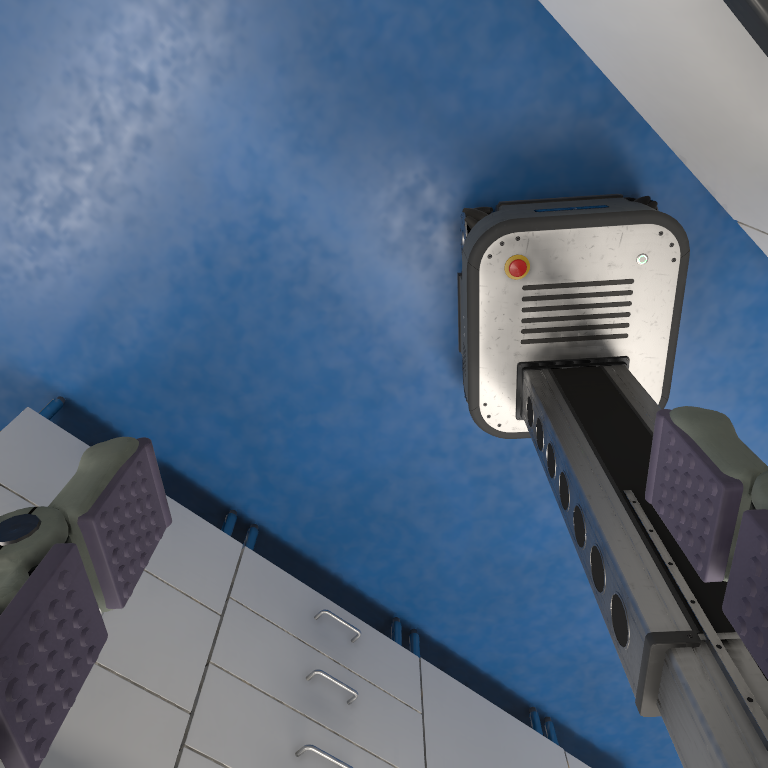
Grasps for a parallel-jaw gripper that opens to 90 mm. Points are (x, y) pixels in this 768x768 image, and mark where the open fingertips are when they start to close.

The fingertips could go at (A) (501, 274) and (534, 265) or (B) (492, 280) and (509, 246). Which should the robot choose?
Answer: A

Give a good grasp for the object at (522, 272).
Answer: [[504, 276], [530, 258]]

